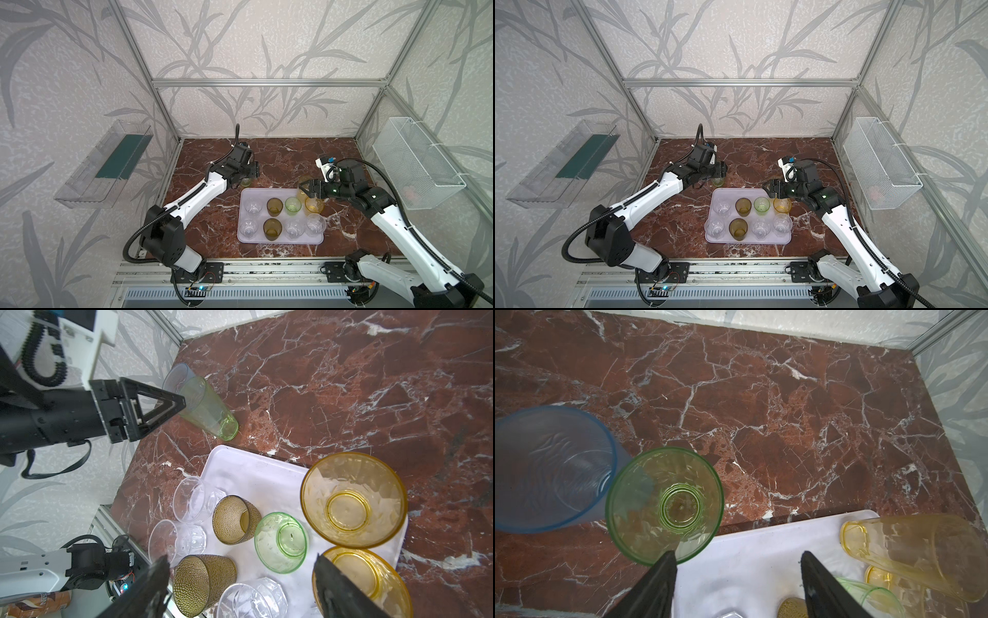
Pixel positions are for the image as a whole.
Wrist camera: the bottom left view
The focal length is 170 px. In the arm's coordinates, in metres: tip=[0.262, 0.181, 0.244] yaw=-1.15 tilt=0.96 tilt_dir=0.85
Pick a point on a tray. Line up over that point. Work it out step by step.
Tray: at (253, 475)
Going straight down, the gripper lands at: (303, 550)
Error right in the image ≈ -0.105 m
Error up in the image ≈ 0.131 m
Image right, in the arm's axes = (cos(yaw), sin(yaw)) = (cos(-1.15), sin(-1.15)) = (0.408, -0.913)
Image up, in the arm's axes = (-sin(yaw), cos(yaw)) = (0.913, 0.408)
Move = error right × image right + error up × image up = -0.105 × (0.408, -0.913) + 0.131 × (0.913, 0.408) = (0.077, 0.149) m
Goal = tip + move = (0.262, 0.181) + (0.077, 0.149) = (0.339, 0.330) m
Length of the move = √(0.077² + 0.149²) = 0.168 m
Already lined up (within 0.02 m)? 0.168 ≥ 0.02, so no
